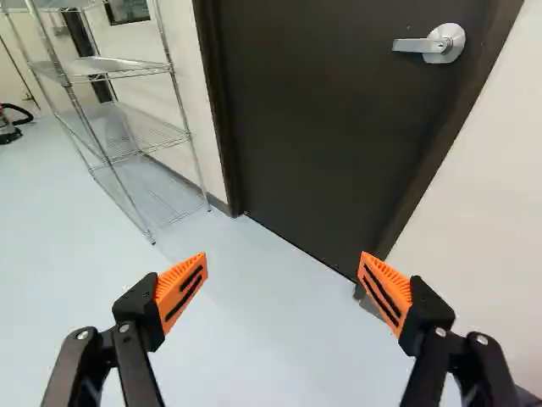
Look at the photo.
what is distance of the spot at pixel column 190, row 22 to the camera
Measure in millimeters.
Approx. 783mm
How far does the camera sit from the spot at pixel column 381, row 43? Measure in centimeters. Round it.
Approx. 51cm
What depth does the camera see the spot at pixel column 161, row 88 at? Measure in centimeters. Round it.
Approx. 113cm
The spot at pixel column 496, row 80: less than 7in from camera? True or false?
False
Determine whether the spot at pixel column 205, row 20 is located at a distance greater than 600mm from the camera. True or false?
True
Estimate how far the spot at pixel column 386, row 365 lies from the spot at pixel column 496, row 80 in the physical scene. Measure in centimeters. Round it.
Approx. 93cm
